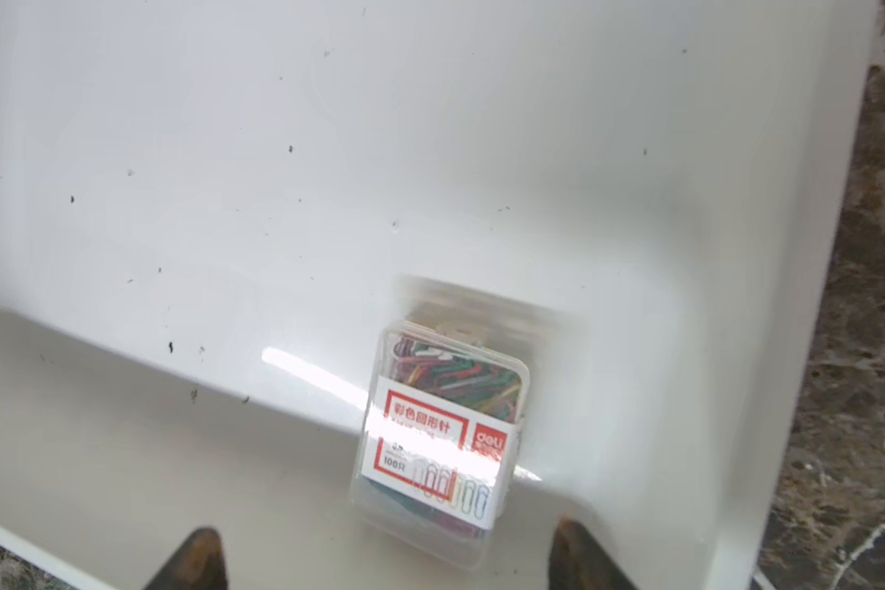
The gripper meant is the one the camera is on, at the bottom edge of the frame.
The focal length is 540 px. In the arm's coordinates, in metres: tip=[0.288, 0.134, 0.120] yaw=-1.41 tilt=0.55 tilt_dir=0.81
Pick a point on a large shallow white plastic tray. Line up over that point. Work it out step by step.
Large shallow white plastic tray: at (246, 54)
Where the gripper would land: (477, 416)
Offset right in the image ≈ -0.100 m
Offset up in the image ≈ 0.122 m
Image right, in the arm's axes = (cos(yaw), sin(yaw)) = (cos(-1.41), sin(-1.41)) = (0.160, -0.987)
Image up, in the arm's axes = (-sin(yaw), cos(yaw)) = (0.987, 0.160)
Move = offset right × image right + offset up × image up = -0.100 × (0.160, -0.987) + 0.122 × (0.987, 0.160) = (0.104, 0.118) m
New position = tip + move = (0.288, 0.134) + (0.104, 0.118) = (0.392, 0.252) m
Distance to move = √(0.104² + 0.118²) = 0.157 m
Already lined up (within 0.02 m)? 0.157 ≥ 0.02, so no
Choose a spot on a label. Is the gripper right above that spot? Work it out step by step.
Label: at (432, 454)
Where the gripper would land: (477, 416)
Offset right in the image ≈ -0.014 m
Offset up in the image ≈ -0.014 m
Image right, in the arm's axes = (cos(yaw), sin(yaw)) = (cos(-1.41), sin(-1.41)) = (0.160, -0.987)
Image up, in the arm's axes = (-sin(yaw), cos(yaw)) = (0.987, 0.160)
Move = offset right × image right + offset up × image up = -0.014 × (0.160, -0.987) + (-0.014) × (0.987, 0.160) = (-0.016, 0.012) m
New position = tip + move = (0.288, 0.134) + (-0.016, 0.012) = (0.272, 0.146) m
Distance to move = √((-0.016)² + 0.012²) = 0.02000 m
Lined up (within 0.02 m)? 0.02000 ≥ 0.02, so no
